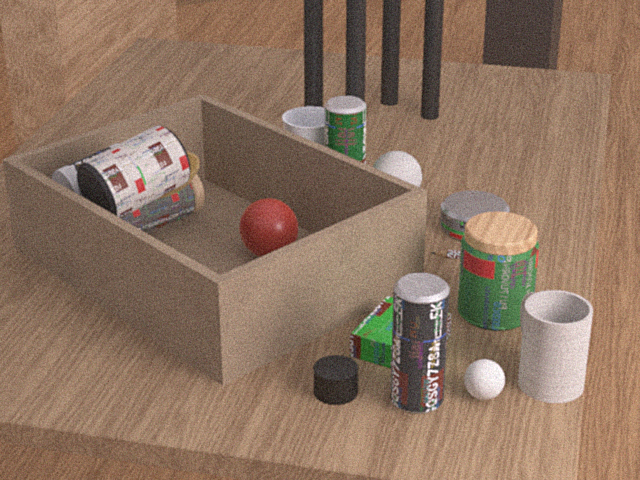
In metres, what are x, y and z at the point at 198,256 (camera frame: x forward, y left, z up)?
(1.500, 0.146, -0.020)

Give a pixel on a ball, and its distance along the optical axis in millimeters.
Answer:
(484, 379), 1222 millimeters

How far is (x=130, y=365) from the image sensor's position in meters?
1.300

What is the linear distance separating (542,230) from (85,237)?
0.569m

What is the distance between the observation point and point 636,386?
232.0cm

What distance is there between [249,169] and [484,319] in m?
0.412

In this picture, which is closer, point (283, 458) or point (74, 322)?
point (283, 458)

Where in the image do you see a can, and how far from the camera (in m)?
[419,342], 1.180 m

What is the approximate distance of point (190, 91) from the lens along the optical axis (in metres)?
1.983

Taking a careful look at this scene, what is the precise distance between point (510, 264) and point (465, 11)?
309.9 centimetres

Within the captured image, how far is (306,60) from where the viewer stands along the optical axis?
176.9cm

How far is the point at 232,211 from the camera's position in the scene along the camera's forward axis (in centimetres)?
160.5

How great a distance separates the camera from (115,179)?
4.465 ft

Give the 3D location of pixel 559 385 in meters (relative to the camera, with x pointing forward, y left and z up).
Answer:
(1.230, -0.236, -0.143)

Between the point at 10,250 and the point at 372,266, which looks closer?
the point at 372,266

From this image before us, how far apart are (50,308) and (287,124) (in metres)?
0.412

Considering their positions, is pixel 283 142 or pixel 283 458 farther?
pixel 283 142

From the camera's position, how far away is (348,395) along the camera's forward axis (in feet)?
4.056

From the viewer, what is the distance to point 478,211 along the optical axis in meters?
1.533
